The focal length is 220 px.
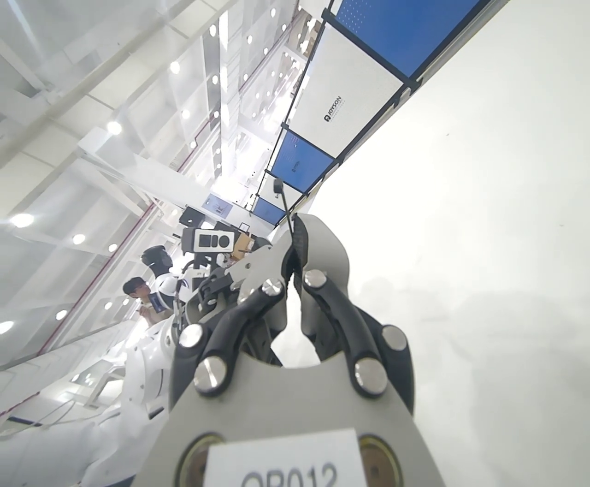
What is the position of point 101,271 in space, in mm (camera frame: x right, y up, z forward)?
(-6048, -1249, 6232)

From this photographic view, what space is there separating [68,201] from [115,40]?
3994 mm

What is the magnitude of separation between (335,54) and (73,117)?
586.0 cm

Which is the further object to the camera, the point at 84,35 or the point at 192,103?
the point at 192,103

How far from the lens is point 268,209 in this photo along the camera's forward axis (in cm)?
541.5

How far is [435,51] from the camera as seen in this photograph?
1.848 m

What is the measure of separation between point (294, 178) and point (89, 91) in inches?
201.96

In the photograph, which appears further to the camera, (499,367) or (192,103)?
(192,103)

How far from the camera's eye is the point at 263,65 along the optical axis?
744.9cm

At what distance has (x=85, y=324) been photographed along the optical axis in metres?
6.260

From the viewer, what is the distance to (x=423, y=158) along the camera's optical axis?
0.970 feet

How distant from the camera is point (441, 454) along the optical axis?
12.2cm

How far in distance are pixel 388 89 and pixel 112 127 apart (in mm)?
6046

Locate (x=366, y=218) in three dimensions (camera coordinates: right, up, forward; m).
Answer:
(0.118, 0.022, 0.359)

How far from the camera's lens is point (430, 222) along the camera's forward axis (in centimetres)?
22.5

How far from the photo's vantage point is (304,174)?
395.9 centimetres

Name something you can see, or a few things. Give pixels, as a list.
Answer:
- zip tie [284, 208]

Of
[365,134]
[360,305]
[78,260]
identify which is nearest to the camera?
[360,305]
